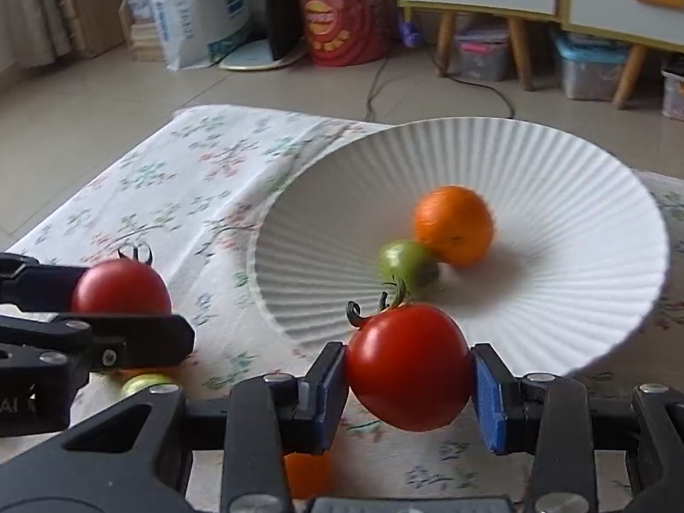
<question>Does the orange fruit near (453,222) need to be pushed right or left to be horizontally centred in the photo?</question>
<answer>left</answer>
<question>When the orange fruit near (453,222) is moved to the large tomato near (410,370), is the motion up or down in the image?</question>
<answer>down</answer>
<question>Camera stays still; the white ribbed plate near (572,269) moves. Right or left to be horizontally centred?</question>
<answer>left</answer>
